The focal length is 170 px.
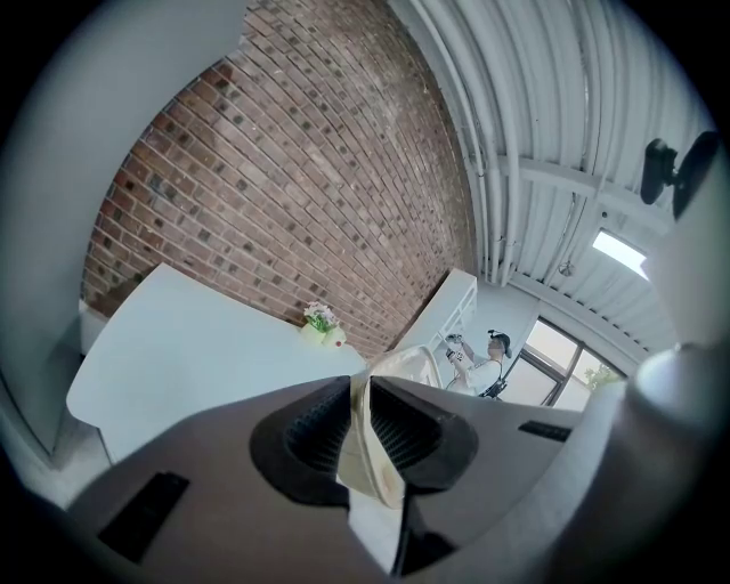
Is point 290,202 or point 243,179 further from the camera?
point 290,202

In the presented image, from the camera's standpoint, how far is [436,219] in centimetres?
121.0

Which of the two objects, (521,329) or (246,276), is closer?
(246,276)

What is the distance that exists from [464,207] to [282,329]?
177.8cm

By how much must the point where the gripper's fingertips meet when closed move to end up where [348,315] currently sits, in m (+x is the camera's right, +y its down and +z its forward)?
(-0.103, 0.093, 0.997)

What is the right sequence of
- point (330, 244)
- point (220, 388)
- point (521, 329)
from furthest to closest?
point (521, 329) > point (330, 244) > point (220, 388)

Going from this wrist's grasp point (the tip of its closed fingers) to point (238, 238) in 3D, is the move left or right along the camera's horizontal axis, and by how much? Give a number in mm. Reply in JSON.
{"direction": "left", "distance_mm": 484}

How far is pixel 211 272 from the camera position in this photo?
0.543 m

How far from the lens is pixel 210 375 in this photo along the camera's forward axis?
28.9cm

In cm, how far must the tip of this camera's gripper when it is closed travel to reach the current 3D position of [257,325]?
66.0

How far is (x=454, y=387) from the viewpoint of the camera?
4.406ft

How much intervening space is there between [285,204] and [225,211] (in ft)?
0.760

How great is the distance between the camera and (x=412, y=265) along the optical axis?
4.190 feet

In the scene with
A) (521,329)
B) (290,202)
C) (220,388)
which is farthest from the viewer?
(521,329)

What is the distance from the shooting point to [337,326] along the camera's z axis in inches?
33.39

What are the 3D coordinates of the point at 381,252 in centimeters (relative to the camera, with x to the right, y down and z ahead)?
(11.3, -24.7, 103.3)

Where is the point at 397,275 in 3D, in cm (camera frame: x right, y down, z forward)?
(24.9, -12.6, 122.2)

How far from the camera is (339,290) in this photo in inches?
38.29

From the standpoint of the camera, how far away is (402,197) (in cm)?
93.3

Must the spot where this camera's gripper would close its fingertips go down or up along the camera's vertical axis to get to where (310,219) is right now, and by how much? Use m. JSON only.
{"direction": "up", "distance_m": 0.374}

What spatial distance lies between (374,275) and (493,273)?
200.2 centimetres

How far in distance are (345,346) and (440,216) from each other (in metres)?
1.215

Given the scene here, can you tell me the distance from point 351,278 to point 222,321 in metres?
0.673

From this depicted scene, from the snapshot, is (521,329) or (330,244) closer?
(330,244)

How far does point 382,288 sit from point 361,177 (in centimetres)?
70.5

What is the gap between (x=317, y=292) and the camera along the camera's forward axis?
89.1 cm

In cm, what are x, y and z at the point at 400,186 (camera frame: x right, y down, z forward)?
(21.9, -61.6, 89.0)
